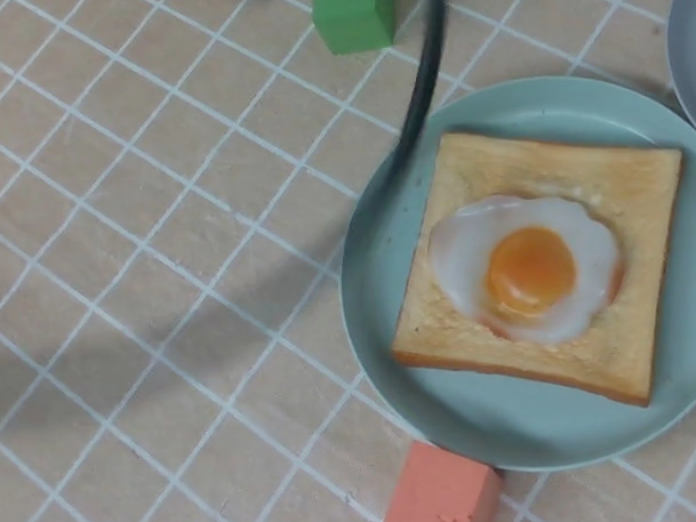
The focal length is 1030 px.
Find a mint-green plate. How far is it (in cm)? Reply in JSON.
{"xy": [532, 426], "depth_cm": 45.4}
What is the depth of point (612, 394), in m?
0.439
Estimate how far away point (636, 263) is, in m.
0.456
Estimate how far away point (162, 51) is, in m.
0.604
